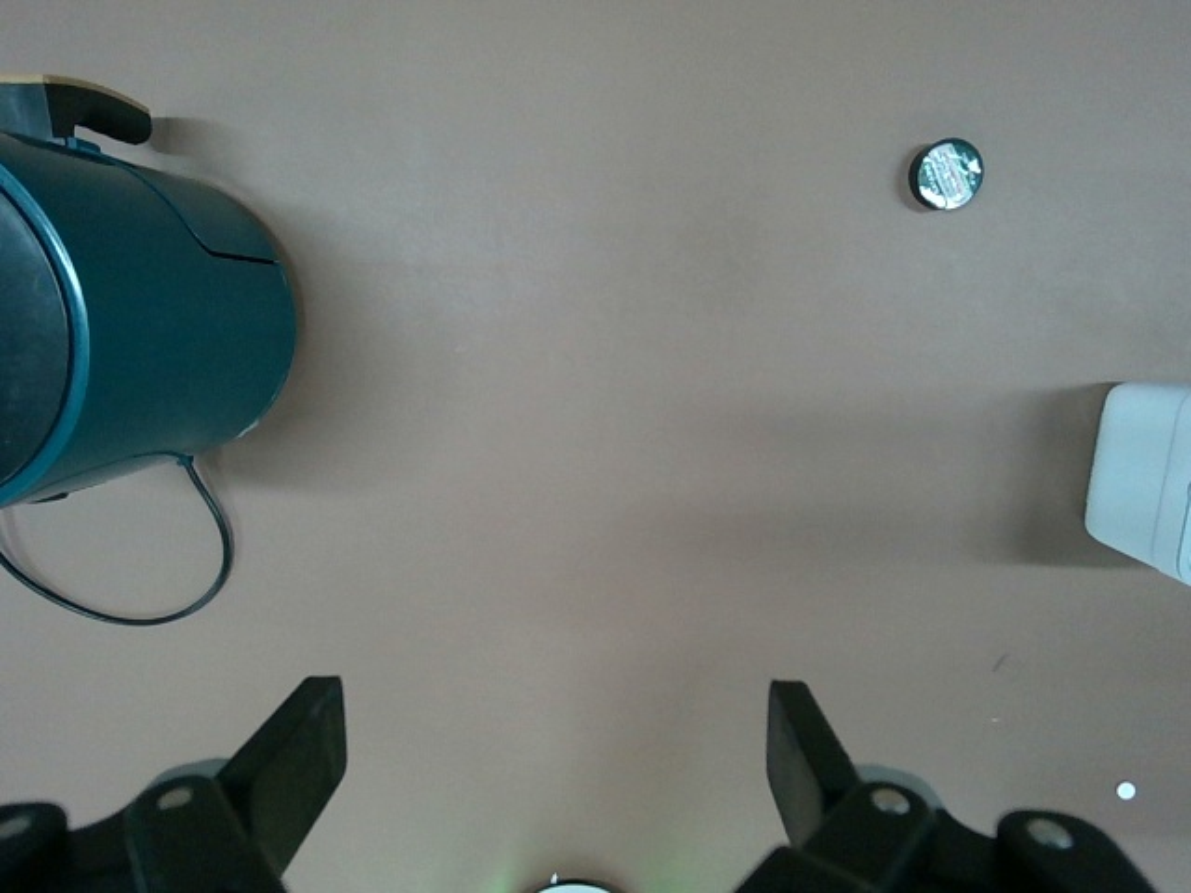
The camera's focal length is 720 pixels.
1. From this vantage point, how far off is the big dark teal cylinder in inches?
15.8
2. Width of the dark green disc please. (in inches)
2.3
3. Please report the distance between the lens and the dark green disc. (in inches)
22.6
